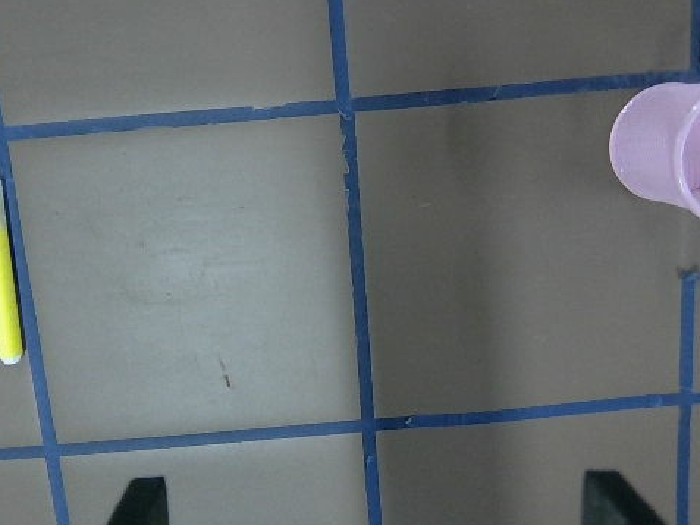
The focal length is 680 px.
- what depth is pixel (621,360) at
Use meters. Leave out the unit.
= 0.521
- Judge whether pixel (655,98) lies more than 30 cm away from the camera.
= yes
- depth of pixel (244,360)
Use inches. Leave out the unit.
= 19.9
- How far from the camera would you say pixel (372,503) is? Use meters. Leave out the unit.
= 0.537
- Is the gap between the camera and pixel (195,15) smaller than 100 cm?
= yes
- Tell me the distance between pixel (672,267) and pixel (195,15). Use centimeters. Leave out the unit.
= 38.1
